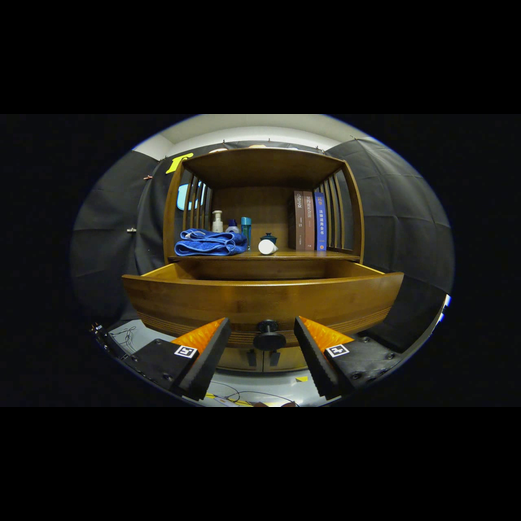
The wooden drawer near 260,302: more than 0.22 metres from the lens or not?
no
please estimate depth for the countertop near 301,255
0.306 metres
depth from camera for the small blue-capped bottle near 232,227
0.503 metres
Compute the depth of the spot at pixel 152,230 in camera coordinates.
0.826 metres
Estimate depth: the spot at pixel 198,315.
0.153 metres
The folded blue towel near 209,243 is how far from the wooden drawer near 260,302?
0.226 metres
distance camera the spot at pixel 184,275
0.341 metres
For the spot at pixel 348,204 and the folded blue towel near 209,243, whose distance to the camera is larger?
the spot at pixel 348,204
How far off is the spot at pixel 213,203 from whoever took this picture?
0.570 metres
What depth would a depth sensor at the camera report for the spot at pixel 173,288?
0.142 metres
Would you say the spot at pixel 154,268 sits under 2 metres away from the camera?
yes
